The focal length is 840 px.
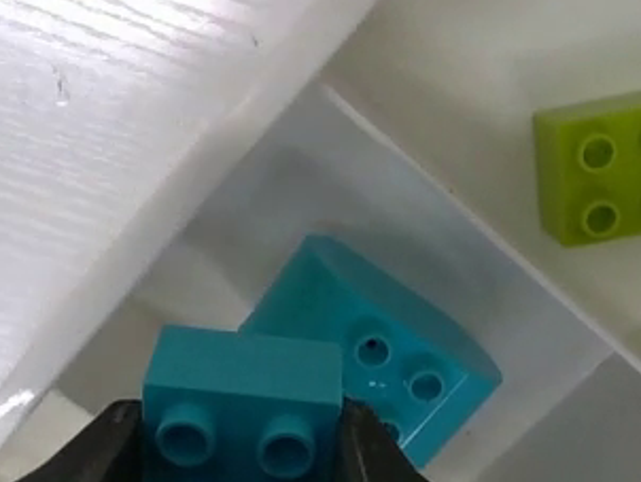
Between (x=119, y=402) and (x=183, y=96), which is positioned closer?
(x=119, y=402)

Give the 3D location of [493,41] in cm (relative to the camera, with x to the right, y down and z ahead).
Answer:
(4.3, -5.0, 22.0)

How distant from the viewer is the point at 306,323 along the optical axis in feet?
0.672

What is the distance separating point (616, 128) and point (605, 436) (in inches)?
3.17

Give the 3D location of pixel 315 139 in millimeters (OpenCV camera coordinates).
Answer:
(-2, -26, 225)

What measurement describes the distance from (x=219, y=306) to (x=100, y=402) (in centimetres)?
4.8

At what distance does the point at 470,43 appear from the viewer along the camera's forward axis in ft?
0.723

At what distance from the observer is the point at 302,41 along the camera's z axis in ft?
0.702

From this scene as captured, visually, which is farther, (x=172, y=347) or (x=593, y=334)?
(x=593, y=334)

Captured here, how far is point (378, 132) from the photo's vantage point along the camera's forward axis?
22.0 cm

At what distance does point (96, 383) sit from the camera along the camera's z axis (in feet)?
0.794

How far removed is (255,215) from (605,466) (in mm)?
113

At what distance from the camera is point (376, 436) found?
0.121 metres

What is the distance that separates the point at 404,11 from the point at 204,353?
117mm

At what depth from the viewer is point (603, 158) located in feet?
0.685

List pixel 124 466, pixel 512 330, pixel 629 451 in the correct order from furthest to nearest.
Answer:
pixel 512 330 > pixel 629 451 > pixel 124 466

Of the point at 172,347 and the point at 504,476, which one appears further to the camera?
the point at 504,476

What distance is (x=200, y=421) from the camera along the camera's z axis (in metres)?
0.126

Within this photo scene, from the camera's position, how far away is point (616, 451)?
21.6 centimetres

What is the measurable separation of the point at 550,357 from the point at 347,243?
71 mm

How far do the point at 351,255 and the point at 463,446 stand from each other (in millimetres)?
75

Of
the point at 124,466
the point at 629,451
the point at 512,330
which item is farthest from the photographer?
the point at 512,330

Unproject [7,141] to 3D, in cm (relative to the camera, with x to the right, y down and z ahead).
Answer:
(-8.4, -2.7, 22.2)
